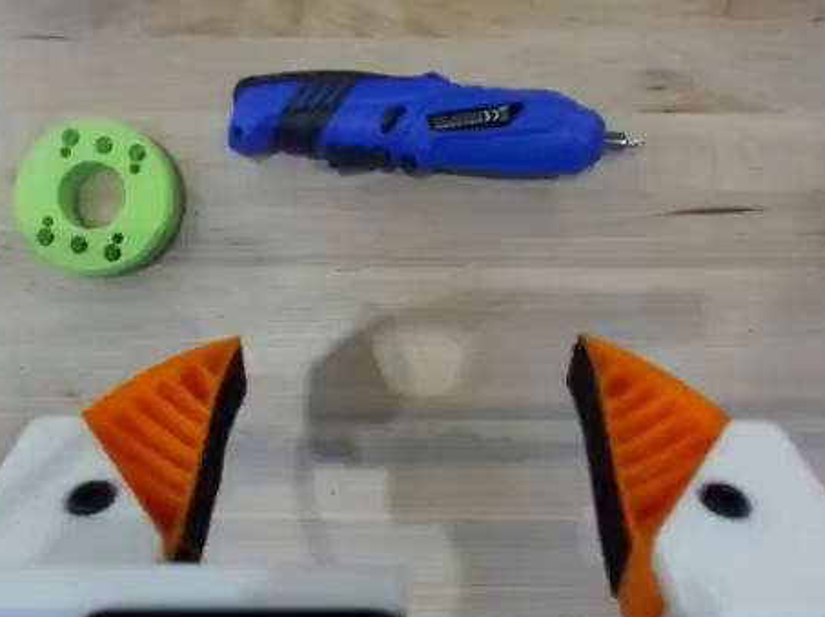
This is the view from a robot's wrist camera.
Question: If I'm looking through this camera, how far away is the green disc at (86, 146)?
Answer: 37.3 cm.

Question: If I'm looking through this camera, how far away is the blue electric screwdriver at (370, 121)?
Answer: 35.4 cm.

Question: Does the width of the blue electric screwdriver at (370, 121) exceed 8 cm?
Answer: No.

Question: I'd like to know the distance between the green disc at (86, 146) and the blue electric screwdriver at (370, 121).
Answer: 16.1 cm.

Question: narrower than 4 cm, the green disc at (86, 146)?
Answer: No.

